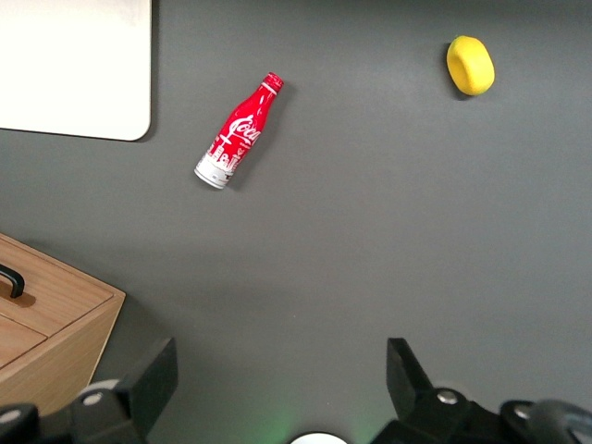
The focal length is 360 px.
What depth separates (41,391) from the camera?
48.2cm

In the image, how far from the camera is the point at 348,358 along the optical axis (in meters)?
0.631

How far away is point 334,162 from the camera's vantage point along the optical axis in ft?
1.860

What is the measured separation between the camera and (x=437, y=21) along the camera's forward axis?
1.712 feet

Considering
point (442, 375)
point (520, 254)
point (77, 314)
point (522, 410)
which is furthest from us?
point (442, 375)

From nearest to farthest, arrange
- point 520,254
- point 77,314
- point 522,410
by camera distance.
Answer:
point 522,410 → point 77,314 → point 520,254

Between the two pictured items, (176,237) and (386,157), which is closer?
(386,157)

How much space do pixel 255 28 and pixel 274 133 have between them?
0.519ft

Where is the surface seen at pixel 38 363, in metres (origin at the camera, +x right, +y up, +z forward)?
(-0.325, -0.176, 0.438)

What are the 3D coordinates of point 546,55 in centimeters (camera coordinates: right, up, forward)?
(36.5, 24.9, 52.4)

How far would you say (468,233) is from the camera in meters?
0.579

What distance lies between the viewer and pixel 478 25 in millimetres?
520

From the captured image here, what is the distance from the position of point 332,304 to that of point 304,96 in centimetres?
34.5

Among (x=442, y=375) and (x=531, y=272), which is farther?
(x=442, y=375)

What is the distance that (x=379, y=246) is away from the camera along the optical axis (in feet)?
1.935

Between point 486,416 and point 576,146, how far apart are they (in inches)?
24.14

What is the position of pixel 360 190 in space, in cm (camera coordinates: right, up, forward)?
(9.6, 5.2, 57.4)

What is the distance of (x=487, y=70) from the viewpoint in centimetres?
48.9

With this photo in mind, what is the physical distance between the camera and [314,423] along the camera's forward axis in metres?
0.660

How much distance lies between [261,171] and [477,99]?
352 millimetres

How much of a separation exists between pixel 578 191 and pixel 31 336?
81.6 cm

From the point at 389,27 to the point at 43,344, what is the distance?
64.5 cm

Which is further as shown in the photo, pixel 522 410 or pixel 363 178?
pixel 363 178
